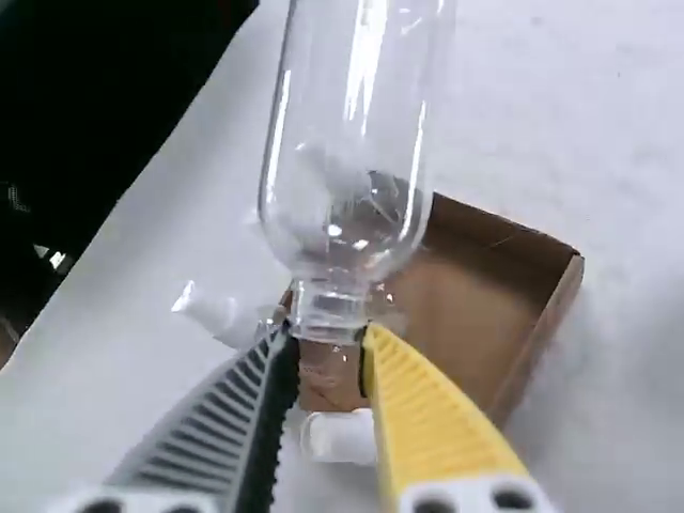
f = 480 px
measured distance the spot at column 66, row 480 to the spot at column 127, row 198 (centimetres): 27.3
larger camera distance the spot at column 66, row 480 or the spot at column 196, row 437: spot at column 66, row 480
the spot at column 221, row 270 distance from lens (centimetres): 42.6
d(the spot at column 221, row 270, the spot at column 103, row 280) (centimetres): 14.0
shallower of the spot at column 127, row 198 and the spot at column 667, row 449: spot at column 667, row 449
distance from camera to the spot at column 103, row 280 (centimetres): 47.7
the spot at column 108, row 456 range from camera (centimetres): 39.3
